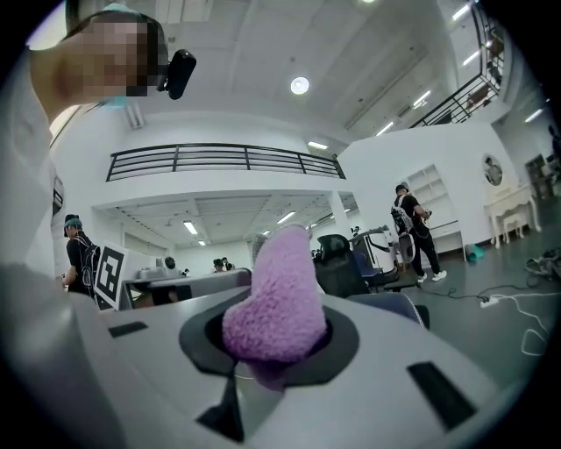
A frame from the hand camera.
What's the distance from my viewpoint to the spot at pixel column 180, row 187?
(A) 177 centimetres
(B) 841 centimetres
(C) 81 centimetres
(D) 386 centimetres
(A)
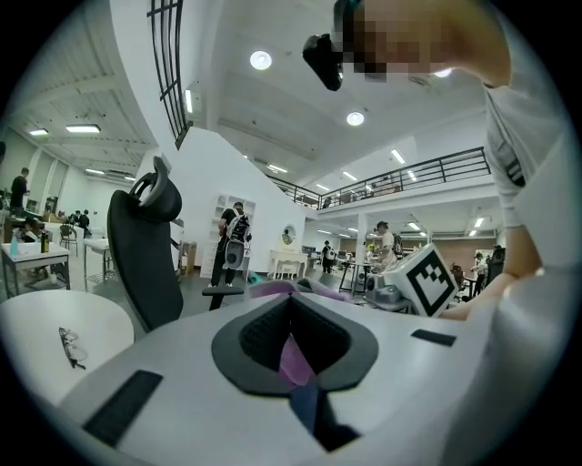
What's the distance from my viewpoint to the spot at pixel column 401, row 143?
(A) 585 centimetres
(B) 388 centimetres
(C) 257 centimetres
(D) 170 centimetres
(B)
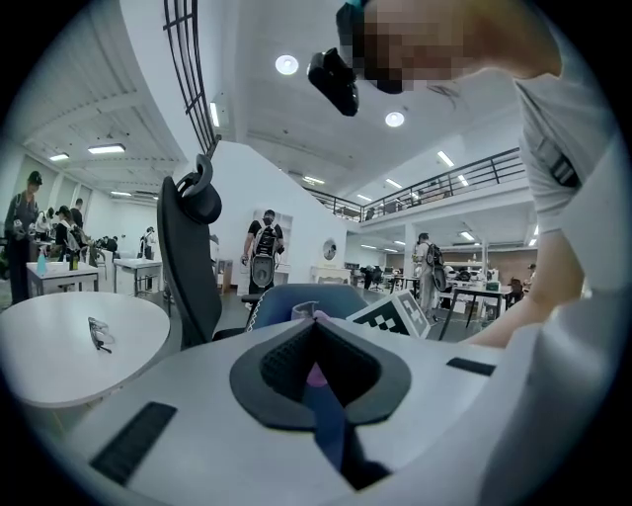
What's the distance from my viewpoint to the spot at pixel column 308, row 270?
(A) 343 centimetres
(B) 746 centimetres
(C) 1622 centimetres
(A)
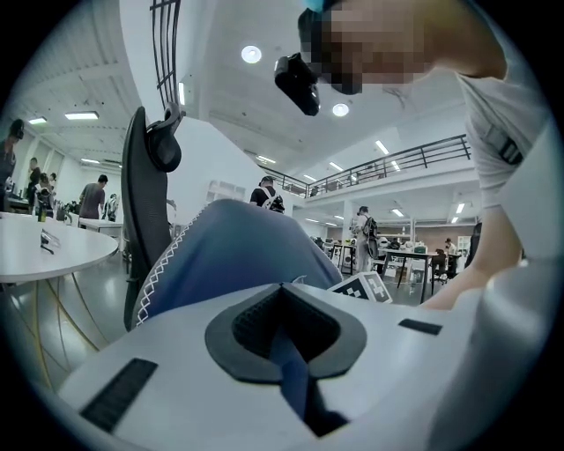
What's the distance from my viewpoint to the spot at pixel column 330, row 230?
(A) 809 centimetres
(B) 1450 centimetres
(A)
